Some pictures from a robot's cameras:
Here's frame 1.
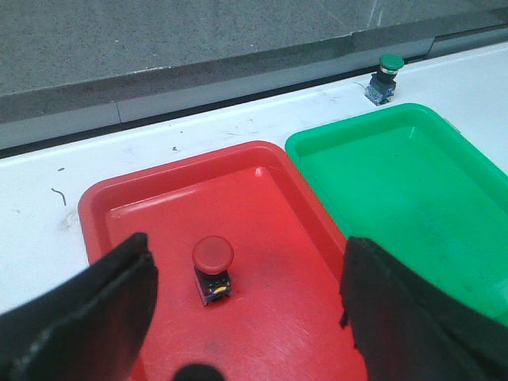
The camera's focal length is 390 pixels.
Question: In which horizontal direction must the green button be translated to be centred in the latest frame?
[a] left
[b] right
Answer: a

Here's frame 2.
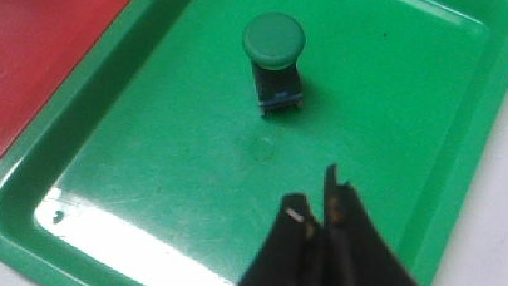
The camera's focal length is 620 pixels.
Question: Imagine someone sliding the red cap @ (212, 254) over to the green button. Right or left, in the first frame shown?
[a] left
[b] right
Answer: b

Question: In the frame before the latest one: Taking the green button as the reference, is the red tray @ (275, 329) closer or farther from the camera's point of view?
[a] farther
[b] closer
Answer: b

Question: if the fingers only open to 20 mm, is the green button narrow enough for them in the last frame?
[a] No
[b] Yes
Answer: a

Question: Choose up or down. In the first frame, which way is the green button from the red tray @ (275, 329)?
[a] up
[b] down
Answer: a

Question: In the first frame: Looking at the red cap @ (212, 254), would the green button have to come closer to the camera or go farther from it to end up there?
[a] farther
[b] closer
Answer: b

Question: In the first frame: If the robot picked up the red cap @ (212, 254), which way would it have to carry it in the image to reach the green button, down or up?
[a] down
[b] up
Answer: b

